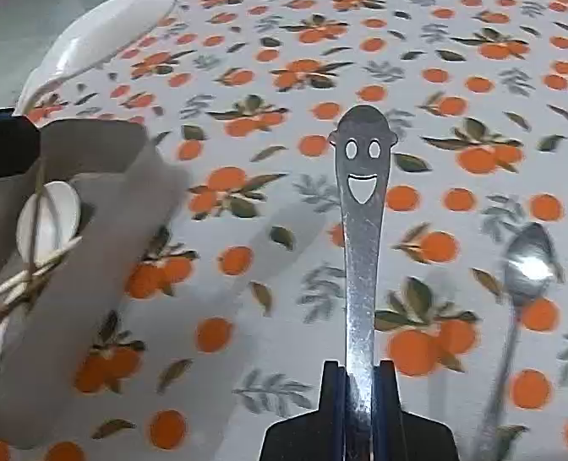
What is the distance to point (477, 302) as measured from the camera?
25.2cm

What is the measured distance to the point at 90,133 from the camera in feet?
1.175

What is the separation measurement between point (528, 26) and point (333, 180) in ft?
0.845

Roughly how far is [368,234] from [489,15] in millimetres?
393

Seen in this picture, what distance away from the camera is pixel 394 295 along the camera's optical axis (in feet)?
0.875

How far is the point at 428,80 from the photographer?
14.98 inches

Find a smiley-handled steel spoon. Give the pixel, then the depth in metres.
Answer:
[361, 223], 0.144 metres

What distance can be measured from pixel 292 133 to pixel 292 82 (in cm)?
6.9

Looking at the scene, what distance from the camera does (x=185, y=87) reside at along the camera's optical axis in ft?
1.461

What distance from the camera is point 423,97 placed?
36.8 cm

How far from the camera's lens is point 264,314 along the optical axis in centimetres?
27.7

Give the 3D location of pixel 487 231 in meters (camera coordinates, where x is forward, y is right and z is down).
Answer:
(0.279, 0.114, 0.000)

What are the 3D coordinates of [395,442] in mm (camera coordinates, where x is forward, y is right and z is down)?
(88, 20, 39)

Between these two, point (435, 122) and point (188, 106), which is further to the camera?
point (188, 106)

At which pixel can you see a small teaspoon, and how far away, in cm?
(517, 307), 24.4 cm

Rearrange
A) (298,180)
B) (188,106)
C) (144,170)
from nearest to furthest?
(144,170), (298,180), (188,106)

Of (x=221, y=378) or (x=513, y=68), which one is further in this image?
(x=513, y=68)

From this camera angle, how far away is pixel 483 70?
1.241ft

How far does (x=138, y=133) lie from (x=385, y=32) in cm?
24.3
